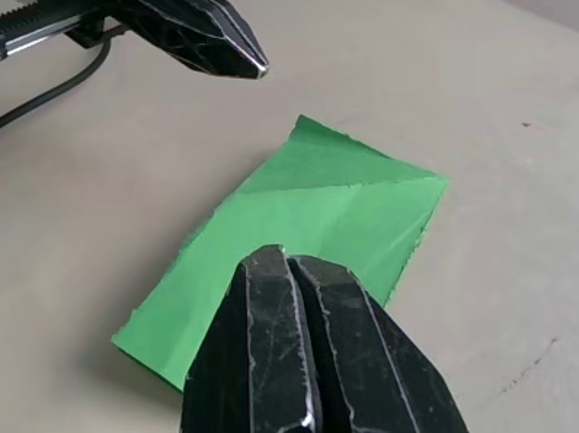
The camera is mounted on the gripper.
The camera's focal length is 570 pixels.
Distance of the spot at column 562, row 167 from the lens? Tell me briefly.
About 25.7 cm.
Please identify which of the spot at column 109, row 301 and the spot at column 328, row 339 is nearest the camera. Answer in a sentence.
The spot at column 328, row 339 is the nearer one.
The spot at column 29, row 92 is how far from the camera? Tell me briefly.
Around 33.5 cm.
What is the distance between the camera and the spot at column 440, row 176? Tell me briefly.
Estimated at 25.2 cm.
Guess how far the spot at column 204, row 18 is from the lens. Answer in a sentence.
The depth is 20.7 cm.
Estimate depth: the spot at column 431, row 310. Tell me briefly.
20.7 cm or so.
